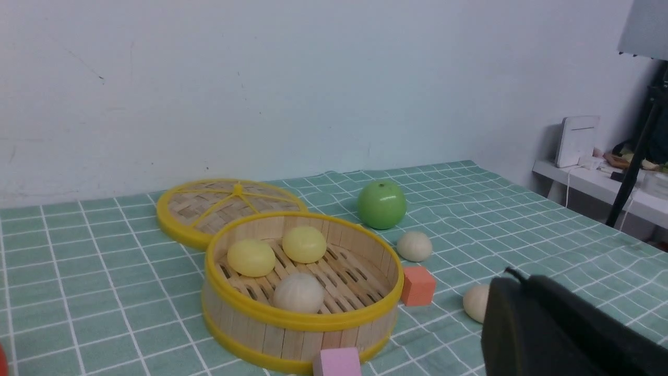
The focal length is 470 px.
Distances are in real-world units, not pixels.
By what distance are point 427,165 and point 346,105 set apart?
30.2 cm

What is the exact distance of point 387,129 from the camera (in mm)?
993

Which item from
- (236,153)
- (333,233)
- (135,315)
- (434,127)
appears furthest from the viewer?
(434,127)

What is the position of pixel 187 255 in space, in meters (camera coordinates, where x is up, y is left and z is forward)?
(-0.077, 0.188, 0.598)

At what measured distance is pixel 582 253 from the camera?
2.575ft

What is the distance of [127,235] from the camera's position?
0.622 m

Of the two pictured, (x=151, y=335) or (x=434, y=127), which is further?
(x=434, y=127)

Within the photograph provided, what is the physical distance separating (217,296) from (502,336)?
0.392 metres

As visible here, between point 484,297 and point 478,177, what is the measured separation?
579 millimetres

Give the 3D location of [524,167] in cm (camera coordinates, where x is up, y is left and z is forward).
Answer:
(7.4, -53.4, 134.0)

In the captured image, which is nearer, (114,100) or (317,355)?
(317,355)

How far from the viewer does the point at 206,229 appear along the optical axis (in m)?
0.629

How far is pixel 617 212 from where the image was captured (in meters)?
1.032

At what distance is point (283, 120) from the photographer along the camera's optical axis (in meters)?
0.842

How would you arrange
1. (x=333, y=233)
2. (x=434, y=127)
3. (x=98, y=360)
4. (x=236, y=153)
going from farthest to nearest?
(x=434, y=127), (x=236, y=153), (x=333, y=233), (x=98, y=360)

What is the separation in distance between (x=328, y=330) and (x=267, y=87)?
1.607 ft

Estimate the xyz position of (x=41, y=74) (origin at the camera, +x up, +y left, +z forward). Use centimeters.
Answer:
(15.5, 38.4, 61.6)

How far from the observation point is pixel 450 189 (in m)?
0.989

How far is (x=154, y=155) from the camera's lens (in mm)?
737

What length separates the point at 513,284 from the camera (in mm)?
109

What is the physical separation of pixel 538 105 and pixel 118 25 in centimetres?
102.4

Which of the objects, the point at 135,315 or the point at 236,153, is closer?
the point at 135,315

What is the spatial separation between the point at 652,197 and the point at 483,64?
543 millimetres
